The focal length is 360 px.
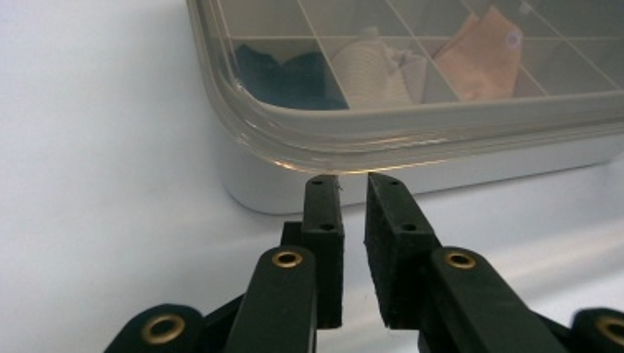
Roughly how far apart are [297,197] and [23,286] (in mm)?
119

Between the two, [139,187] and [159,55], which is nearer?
[139,187]

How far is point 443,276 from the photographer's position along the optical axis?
2.61 inches

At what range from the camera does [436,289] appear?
0.068 m

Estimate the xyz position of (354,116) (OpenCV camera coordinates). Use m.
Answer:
(0.015, -0.022, 0.130)

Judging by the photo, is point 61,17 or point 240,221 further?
point 61,17

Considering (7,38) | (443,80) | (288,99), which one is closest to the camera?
(288,99)

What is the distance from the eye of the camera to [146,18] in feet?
0.887

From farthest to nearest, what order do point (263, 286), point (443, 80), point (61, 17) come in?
1. point (61, 17)
2. point (443, 80)
3. point (263, 286)

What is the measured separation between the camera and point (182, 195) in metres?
0.185

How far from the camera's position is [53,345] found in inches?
5.34

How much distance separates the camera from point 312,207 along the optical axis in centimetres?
8.9

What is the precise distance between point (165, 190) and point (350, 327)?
0.373ft

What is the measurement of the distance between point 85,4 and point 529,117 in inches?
11.98

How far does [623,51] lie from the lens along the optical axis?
0.861 feet

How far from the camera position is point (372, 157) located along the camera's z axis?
0.142 m

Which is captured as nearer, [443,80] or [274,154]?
[274,154]

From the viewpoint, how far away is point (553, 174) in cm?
24.7

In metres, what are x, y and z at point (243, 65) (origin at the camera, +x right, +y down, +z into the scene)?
(-0.033, -0.054, 0.176)

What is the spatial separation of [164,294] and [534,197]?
0.740 feet

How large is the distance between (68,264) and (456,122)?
0.582 feet

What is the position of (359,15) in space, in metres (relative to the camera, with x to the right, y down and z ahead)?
(0.036, -0.123, 0.276)

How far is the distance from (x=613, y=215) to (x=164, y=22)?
34.5 centimetres
